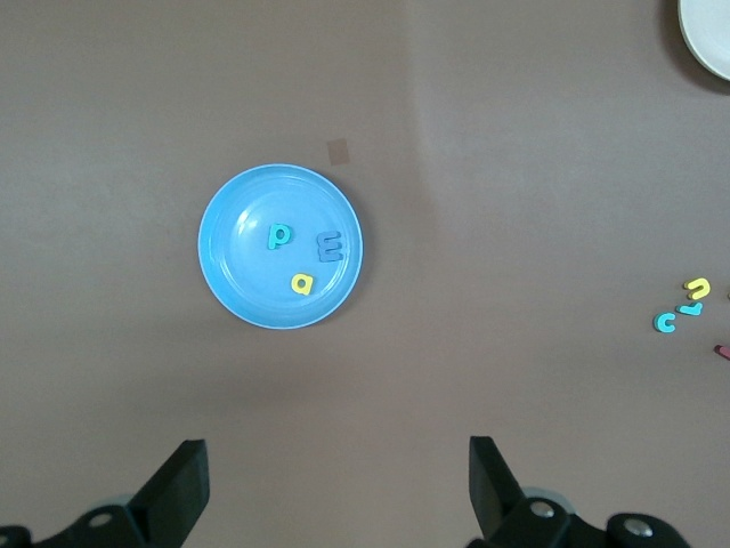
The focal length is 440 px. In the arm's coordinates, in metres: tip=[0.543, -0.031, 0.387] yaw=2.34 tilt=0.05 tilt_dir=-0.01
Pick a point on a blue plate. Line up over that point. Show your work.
Blue plate: pixel (280, 239)
Where the gripper would land: (371, 289)
Offset right in the picture ≈ -0.111 m
Offset up in the picture ≈ 0.066 m
Picture right, in the arm's axes = (cos(yaw), sin(yaw)) = (cos(2.34), sin(2.34)) = (-0.696, 0.718)
Picture up, in the arm's axes = (-sin(yaw), cos(yaw)) = (-0.718, -0.696)
Move = offset right * picture right + offset up * picture up = -0.111 * (-0.696, 0.718) + 0.066 * (-0.718, -0.696) = (0.030, -0.126) m
Goal = tip + move = (0.543, -0.031) + (0.030, -0.126) = (0.573, -0.157) m
Distance to move = sqrt(0.030^2 + (-0.126)^2) = 0.130 m
Lined up already (within 0.02 m)? 0.130 >= 0.02, so no
